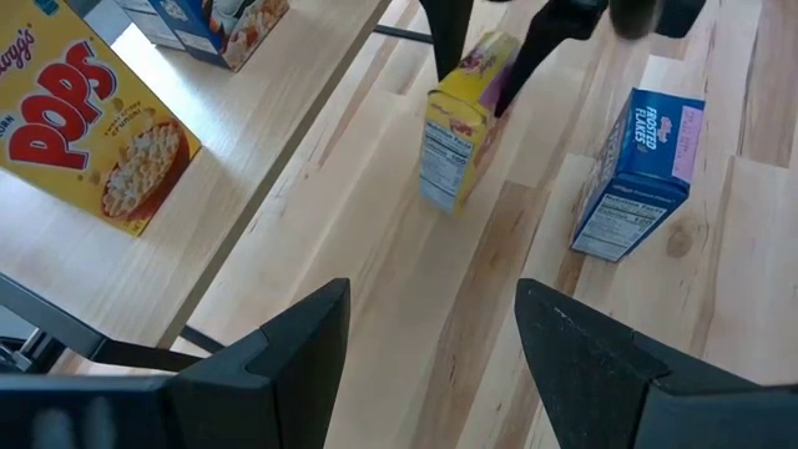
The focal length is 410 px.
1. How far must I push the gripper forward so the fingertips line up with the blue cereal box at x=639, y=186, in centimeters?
13.5 centimeters.
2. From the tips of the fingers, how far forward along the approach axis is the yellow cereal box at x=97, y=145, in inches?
4.2 inches.
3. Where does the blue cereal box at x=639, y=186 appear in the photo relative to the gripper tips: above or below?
Above.
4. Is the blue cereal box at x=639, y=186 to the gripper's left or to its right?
Right.
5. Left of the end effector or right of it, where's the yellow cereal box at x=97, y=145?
Left.
